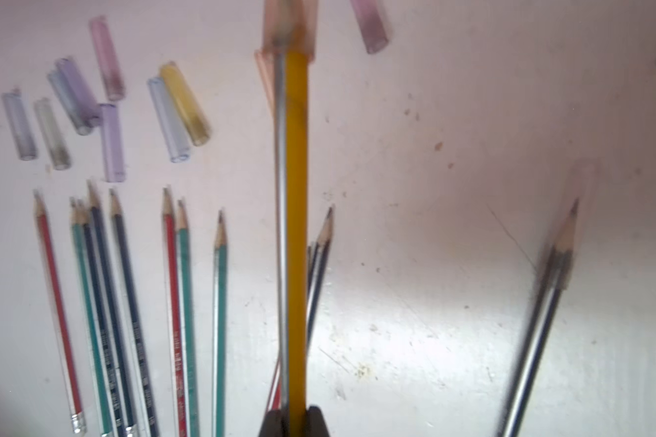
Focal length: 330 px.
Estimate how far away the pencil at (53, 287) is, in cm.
24.6
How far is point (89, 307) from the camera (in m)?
0.248
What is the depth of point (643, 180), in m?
0.128
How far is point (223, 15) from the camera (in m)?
0.185
